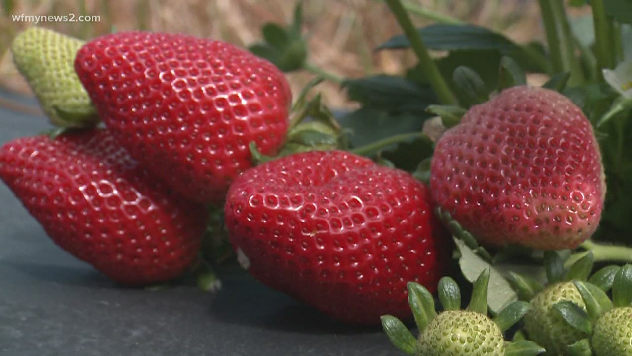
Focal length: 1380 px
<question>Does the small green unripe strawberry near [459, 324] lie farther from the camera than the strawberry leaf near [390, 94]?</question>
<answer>no</answer>
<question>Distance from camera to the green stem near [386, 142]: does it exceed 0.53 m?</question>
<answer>no</answer>
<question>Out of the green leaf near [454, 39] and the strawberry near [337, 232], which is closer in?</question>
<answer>the strawberry</answer>
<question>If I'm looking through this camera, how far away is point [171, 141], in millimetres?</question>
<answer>roughly 302 mm</answer>
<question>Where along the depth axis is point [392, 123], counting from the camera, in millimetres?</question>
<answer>roughly 358 mm</answer>
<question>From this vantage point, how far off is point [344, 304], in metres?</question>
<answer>roughly 0.288 m</answer>
